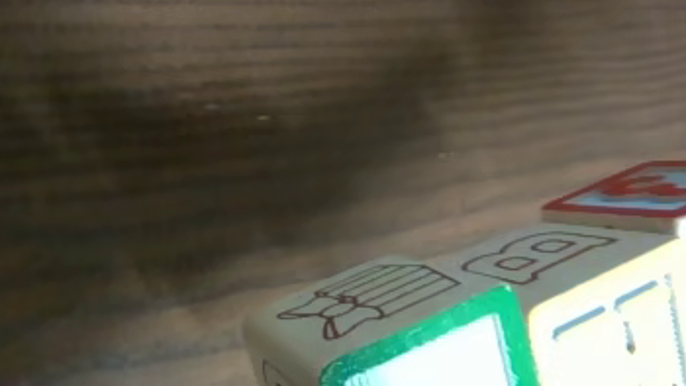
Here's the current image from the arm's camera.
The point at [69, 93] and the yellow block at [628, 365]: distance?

approximately 104 mm

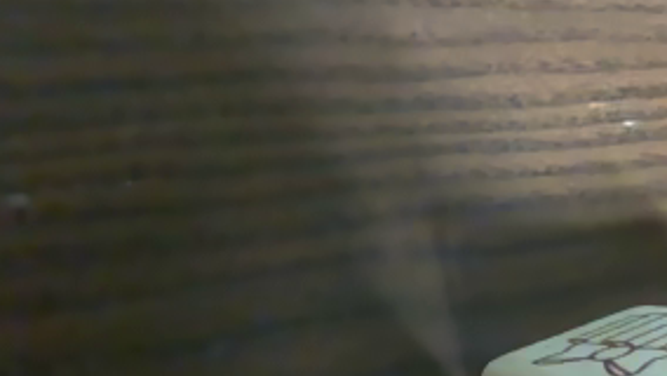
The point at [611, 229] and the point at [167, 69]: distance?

approximately 61 mm

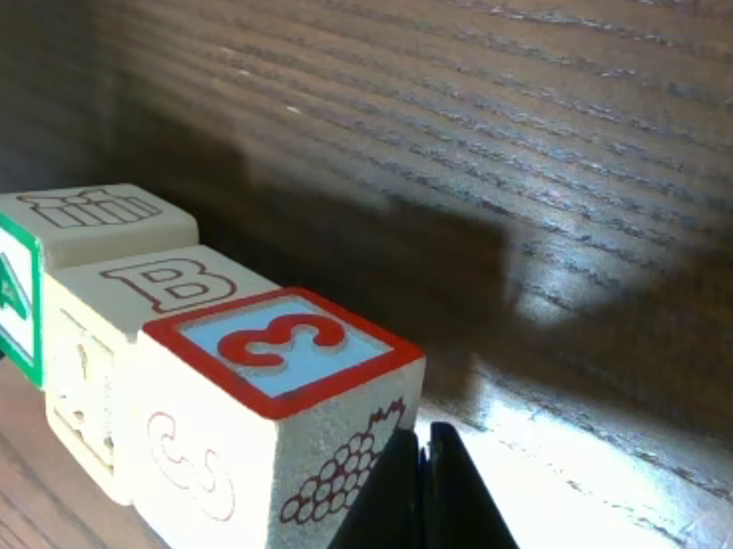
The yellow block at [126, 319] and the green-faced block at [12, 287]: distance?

approximately 38 mm

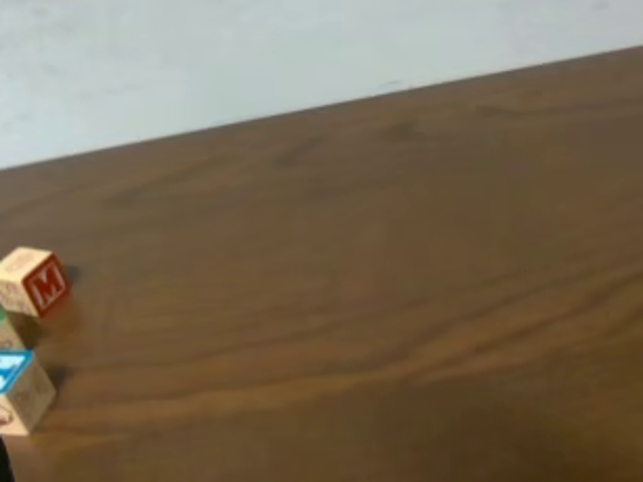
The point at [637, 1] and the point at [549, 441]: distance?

approximately 442 mm

